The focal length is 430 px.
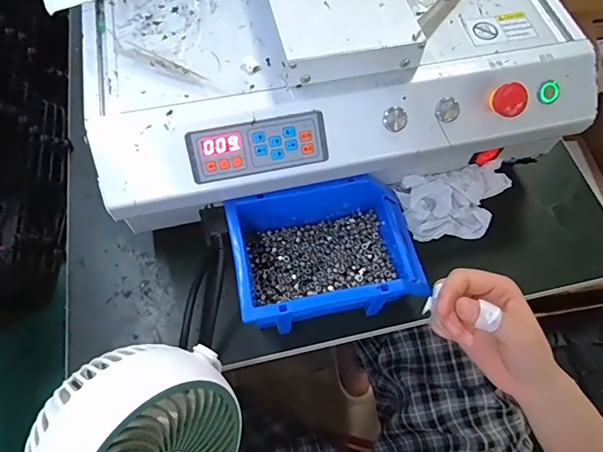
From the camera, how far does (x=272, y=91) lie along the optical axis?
1.205 ft

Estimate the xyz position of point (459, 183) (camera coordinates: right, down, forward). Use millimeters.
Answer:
(169, -46, 462)

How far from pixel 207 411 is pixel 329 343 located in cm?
15.1

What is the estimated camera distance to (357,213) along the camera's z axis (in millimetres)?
468

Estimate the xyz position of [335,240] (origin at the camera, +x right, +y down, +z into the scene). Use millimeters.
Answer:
(37, 16, 466)

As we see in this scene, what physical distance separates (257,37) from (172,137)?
0.420ft

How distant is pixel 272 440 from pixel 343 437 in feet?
1.20

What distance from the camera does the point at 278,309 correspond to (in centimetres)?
35.9

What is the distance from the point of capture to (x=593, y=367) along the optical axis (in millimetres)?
869

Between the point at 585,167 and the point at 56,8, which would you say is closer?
the point at 56,8

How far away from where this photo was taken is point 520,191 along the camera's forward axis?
1.668ft

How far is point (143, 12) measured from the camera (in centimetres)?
40.9

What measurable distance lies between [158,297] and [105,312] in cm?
5.2

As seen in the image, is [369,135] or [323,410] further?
[323,410]

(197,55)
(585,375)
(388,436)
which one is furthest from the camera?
(585,375)

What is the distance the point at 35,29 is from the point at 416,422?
2.283 ft

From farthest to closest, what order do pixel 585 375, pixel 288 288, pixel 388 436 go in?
1. pixel 585 375
2. pixel 388 436
3. pixel 288 288

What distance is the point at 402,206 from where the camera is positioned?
0.48 metres

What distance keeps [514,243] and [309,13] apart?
0.33 metres

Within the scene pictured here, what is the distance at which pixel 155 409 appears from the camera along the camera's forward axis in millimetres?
282

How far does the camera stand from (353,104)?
0.38 meters

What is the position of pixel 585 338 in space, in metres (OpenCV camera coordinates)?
(0.595, 0.236, 0.905)

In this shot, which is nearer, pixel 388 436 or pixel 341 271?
pixel 341 271
